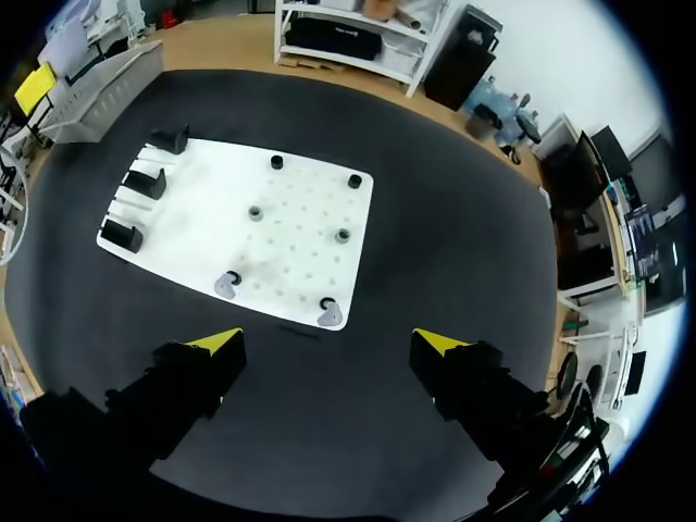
### How far away does the spot at pixel (211, 126) sit from the point where this was shot? Report lengths in millimetres.
230 millimetres

### Can you tell how far the spot at pixel (413, 418) is from the camera? Report lengths in millimetres.
174 millimetres

### Quick check: how far is the spot at pixel (286, 240) from the spot at pixel (211, 126)? Report lengths in millimetres.
192 millimetres

### Roughly how far is the spot at pixel (307, 245) from the spot at pixel (220, 81) in the actual scene? Report lengths in millimetres.
324 millimetres

### Calculate the distance from the spot at pixel (413, 418) to the spot at pixel (356, 184). Report lengths in millimetres.
241 millimetres

